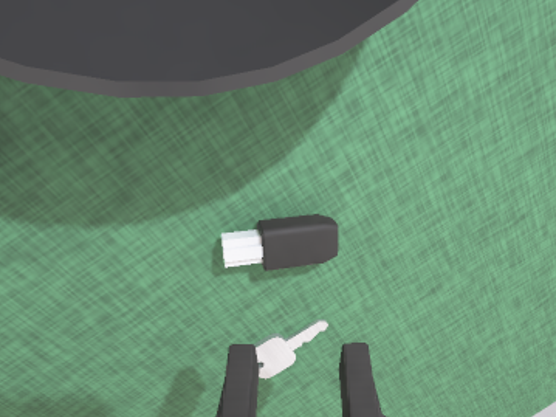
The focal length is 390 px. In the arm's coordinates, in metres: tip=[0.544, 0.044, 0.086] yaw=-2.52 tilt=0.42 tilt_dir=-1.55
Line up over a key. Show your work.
Key: pixel (282, 349)
Where the gripper would land: (268, 277)
Error right in the image: about 0.005 m
Error up in the image: about -0.039 m
Image right, in the arm's axes = (cos(yaw), sin(yaw)) = (cos(-2.52), sin(-2.52)) = (-0.813, -0.582)
Image up, in the arm's axes = (-sin(yaw), cos(yaw)) = (0.582, -0.813)
Move = error right * image right + error up * image up = 0.005 * (-0.813, -0.582) + (-0.039) * (0.582, -0.813) = (-0.027, 0.029) m
Target = tip + move = (0.544, 0.044) + (-0.027, 0.029) = (0.517, 0.073) m
Length of the move = sqrt((-0.027)^2 + 0.029^2) = 0.040 m
Already lined up (within 0.02 m)? 0.040 >= 0.02, so no
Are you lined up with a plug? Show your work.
Plug: pixel (284, 242)
Where the gripper would land: (268, 277)
Error right in the image: about 0.005 m
Error up in the image: about 0.022 m
Image right, in the arm's axes = (cos(yaw), sin(yaw)) = (cos(-2.52), sin(-2.52)) = (-0.813, -0.582)
Image up, in the arm's axes = (-sin(yaw), cos(yaw)) = (0.582, -0.813)
Move = error right * image right + error up * image up = 0.005 * (-0.813, -0.582) + 0.022 * (0.582, -0.813) = (0.009, -0.021) m
Target = tip + move = (0.544, 0.044) + (0.009, -0.021) = (0.553, 0.023) m
Length of the move = sqrt(0.009^2 + (-0.021)^2) = 0.023 m
Lined up (within 0.02 m)? 0.023 >= 0.02, so no
